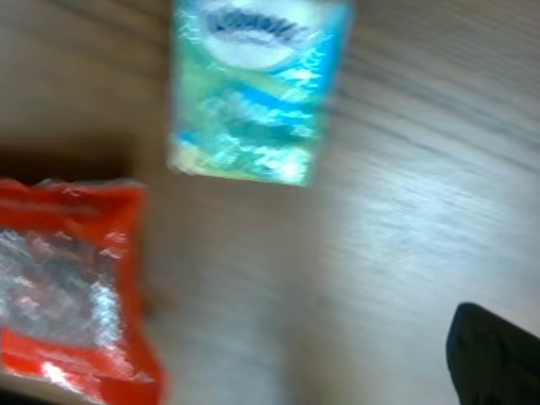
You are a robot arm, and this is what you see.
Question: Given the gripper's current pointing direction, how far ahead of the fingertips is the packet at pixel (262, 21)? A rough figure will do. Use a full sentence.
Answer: Depth-wise, along the approach, the packet at pixel (262, 21) lies in front of the fingers by 8 centimeters.

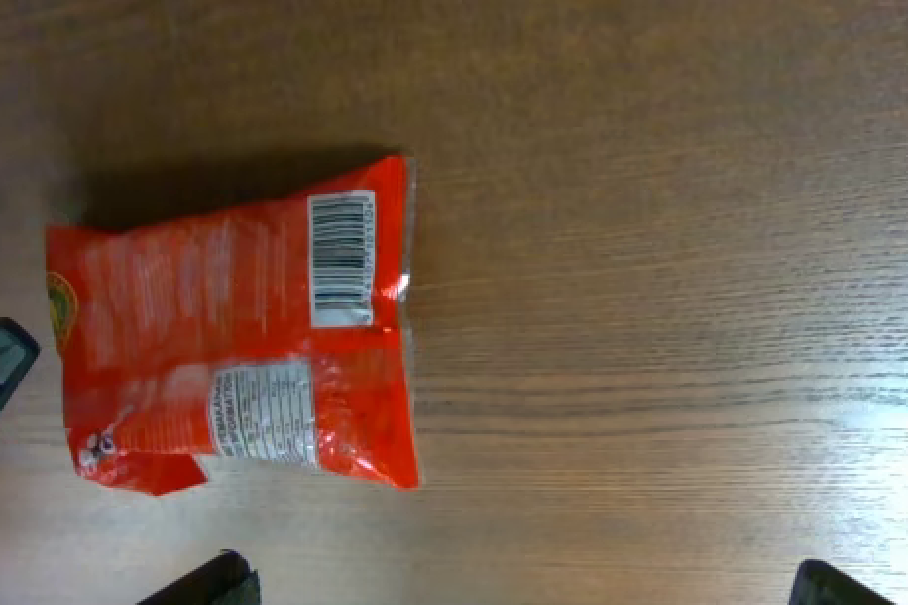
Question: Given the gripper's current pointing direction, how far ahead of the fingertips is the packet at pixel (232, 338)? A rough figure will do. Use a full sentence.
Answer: Depth-wise, along the approach, the packet at pixel (232, 338) lies in front of the fingers by 14 centimeters.

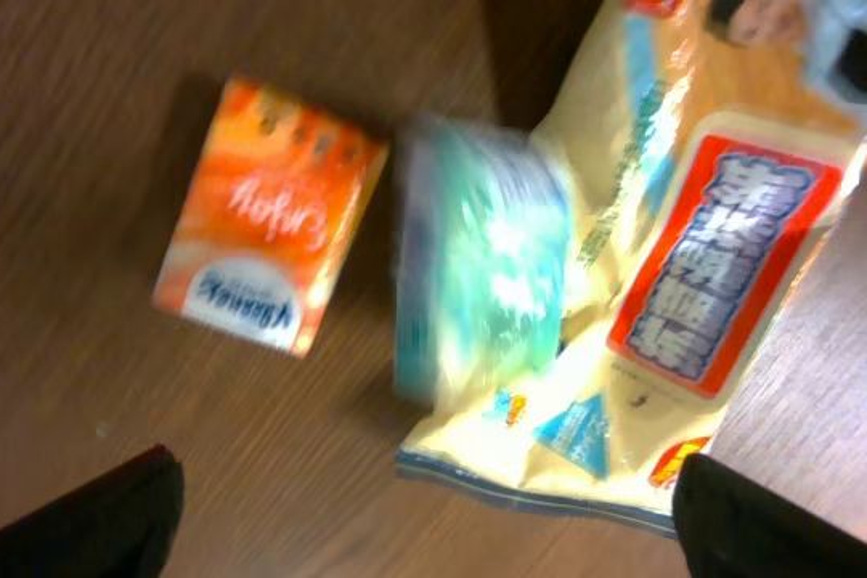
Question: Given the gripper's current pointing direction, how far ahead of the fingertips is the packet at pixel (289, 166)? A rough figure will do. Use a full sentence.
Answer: Depth-wise, along the approach, the packet at pixel (289, 166) lies in front of the fingers by 9 centimeters.

